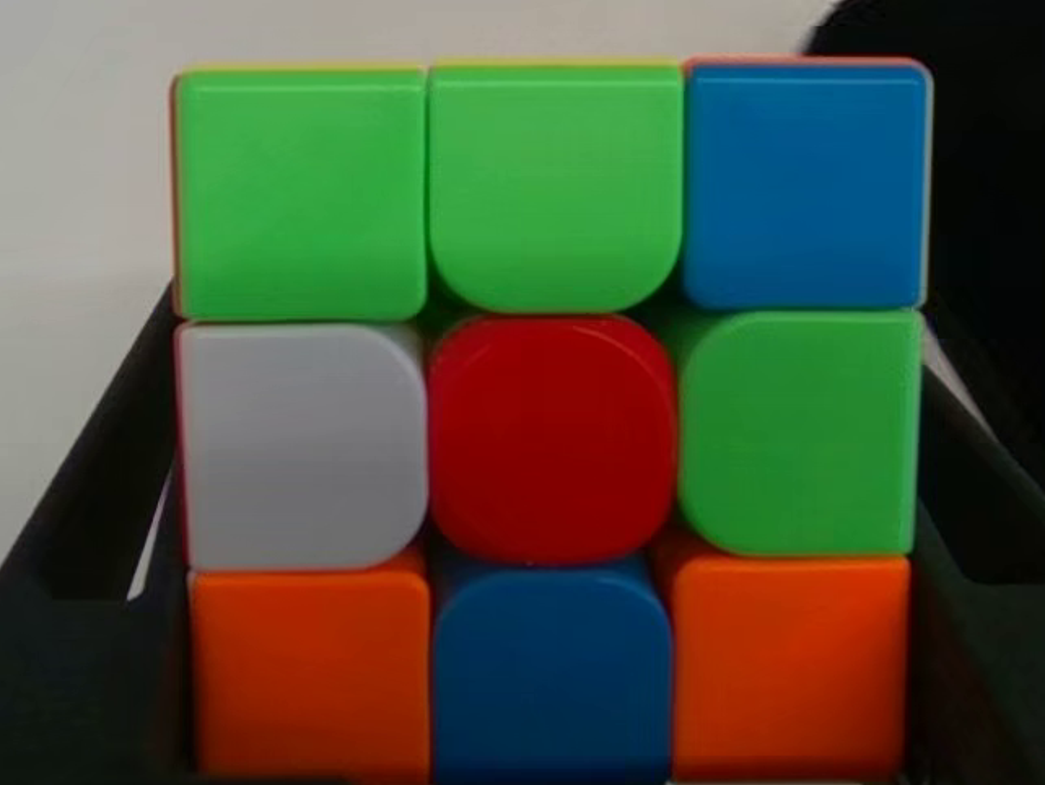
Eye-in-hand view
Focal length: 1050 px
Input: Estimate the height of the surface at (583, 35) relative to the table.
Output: 0.0 centimeters
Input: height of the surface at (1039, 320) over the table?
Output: 3.2 centimeters
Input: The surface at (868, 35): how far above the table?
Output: 3.3 centimeters
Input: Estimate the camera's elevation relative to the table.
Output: 18.7 centimeters
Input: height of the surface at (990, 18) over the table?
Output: 3.3 centimeters
